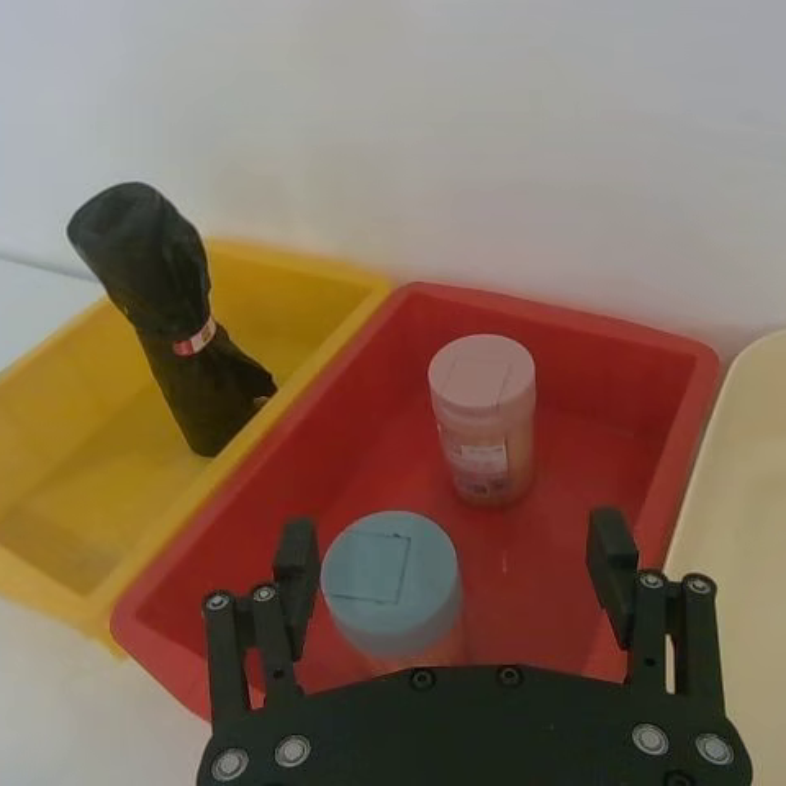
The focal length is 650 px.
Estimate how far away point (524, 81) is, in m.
0.300
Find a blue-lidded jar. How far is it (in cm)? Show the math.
Location: (387, 582)
Edges: (391, 511), (391, 657)
Apparent size = 657 − 511 = 146 px
Actual size ≈ 5.1 cm
Distance from the camera = focal length × actual size ÷ apparent size = 650 × 5.1 ÷ 146 = 22.7 cm
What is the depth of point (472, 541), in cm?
32.9
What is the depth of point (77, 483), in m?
0.391
